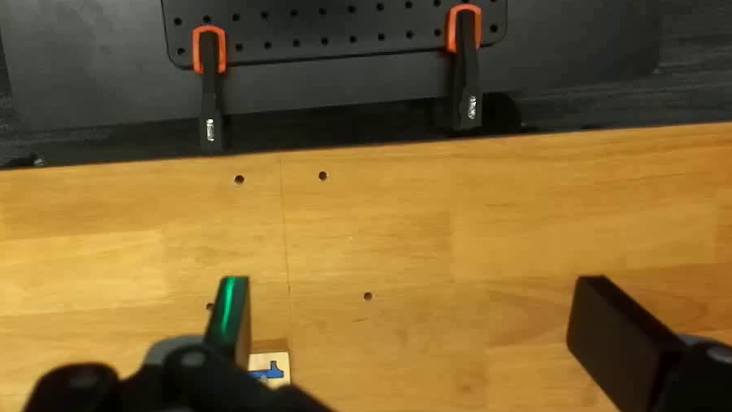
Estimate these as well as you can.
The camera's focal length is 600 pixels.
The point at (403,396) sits sixty-four centimetres from the camera.
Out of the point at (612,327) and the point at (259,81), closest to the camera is the point at (612,327).
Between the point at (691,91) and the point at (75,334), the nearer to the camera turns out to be the point at (75,334).
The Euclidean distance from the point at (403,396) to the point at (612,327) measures fifty-two centimetres.
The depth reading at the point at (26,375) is fifty-eight centimetres.
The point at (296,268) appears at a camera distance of sixty centimetres.
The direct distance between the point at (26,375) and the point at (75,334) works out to seven centimetres.
